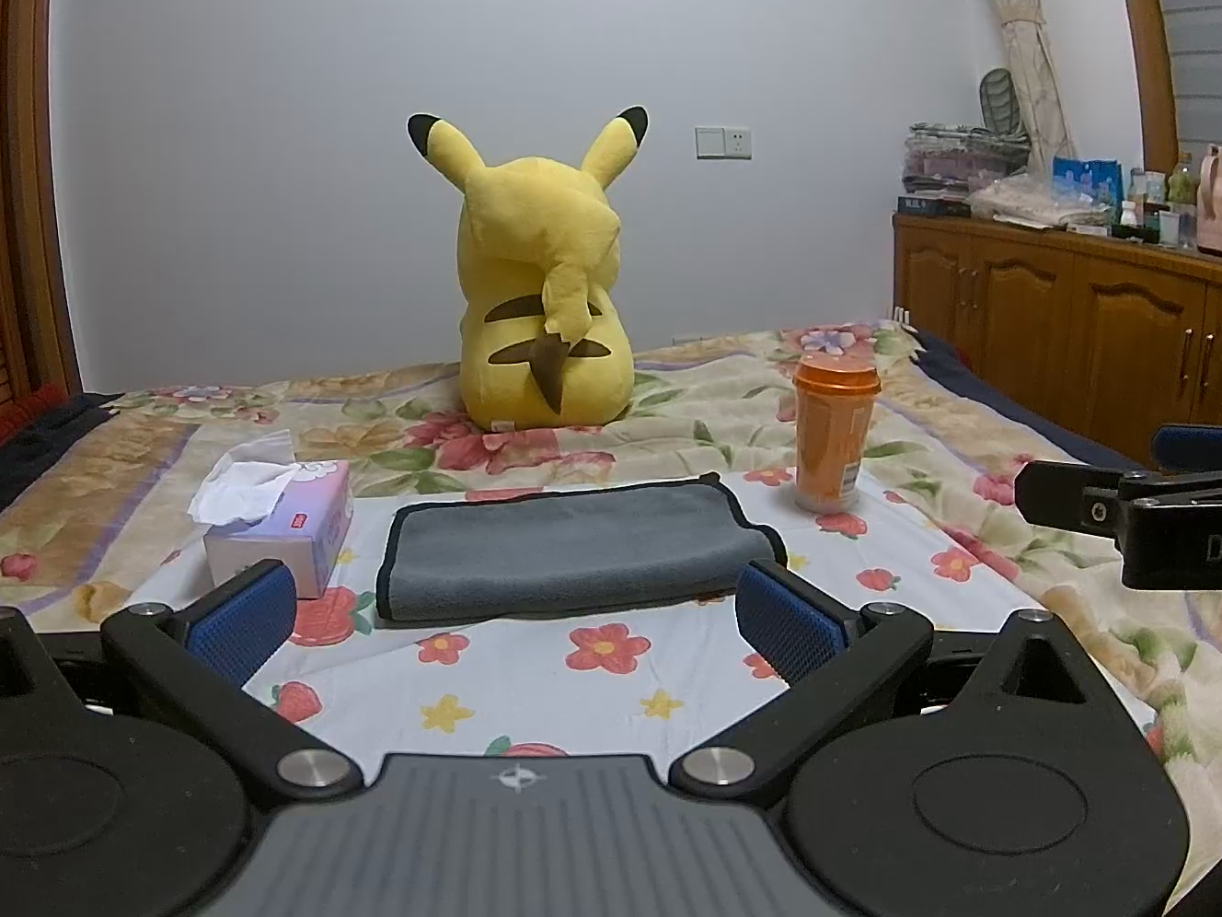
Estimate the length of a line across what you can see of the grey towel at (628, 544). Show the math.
True span ~ 29.4 cm
Edge pixels: (379, 570), (772, 530)
Span in the image = sqrt((772 - 379)**2 + (570 - 530)**2) = 395 px
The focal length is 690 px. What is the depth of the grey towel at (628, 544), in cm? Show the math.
Depth = focal length * true span / span in the image = 690 * 29.4 / 395 = 51.4 cm
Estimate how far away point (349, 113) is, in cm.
168.1
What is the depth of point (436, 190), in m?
1.768
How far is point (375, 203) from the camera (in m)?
1.761
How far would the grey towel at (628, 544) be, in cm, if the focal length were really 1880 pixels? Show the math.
Depth = focal length * true span / span in the image = 1880 * 29.4 / 395 = 139.9 cm
